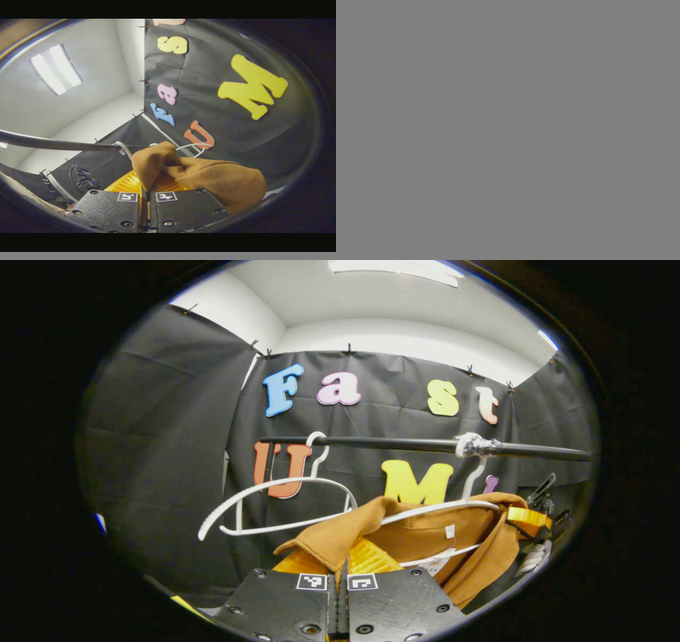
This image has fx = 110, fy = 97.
How far is point (208, 76) from me, looking through this camera, in centimetres?
The camera sees point (208, 76) at a depth of 48.9 cm.
Not the pixel distance, the real one: how far is point (202, 103) from point (163, 64), in centimetres?
Going straight from point (202, 103) to point (163, 64) covers 40.8 cm.
From where this photo was taken, how far away is point (163, 64), in centimetres?
The camera sees point (163, 64) at a depth of 62.7 cm.
How far away does point (178, 67) sit from the point where this was shot, in centimetres?
From the viewpoint of this photo, point (178, 67) is 58.0 cm away.
